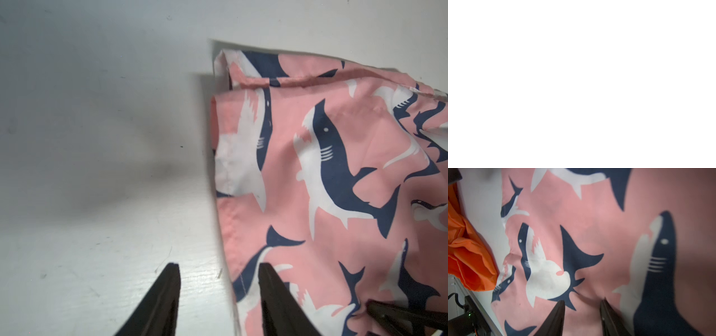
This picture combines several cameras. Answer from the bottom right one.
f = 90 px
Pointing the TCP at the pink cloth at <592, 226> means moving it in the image up.
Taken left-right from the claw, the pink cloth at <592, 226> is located 0.9 cm right.
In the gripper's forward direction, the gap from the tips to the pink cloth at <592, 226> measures 2.4 cm.
